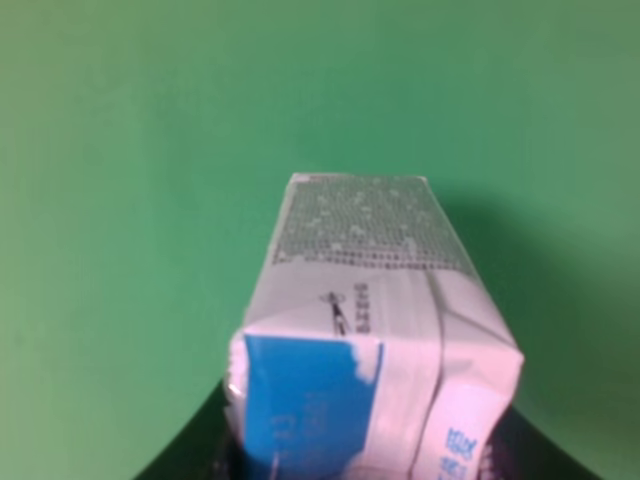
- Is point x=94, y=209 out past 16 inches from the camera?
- no
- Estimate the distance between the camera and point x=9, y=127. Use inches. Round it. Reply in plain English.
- The distance between the camera and point x=9, y=127 comes out to 10 inches.
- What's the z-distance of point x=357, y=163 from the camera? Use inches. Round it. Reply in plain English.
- Relative to the camera, point x=357, y=163 sits at a depth of 10 inches.
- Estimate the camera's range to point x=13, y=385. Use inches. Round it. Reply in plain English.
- The depth of point x=13, y=385 is 11 inches.
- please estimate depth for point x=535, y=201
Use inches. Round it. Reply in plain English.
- In this image, the depth of point x=535, y=201 is roughly 11 inches.
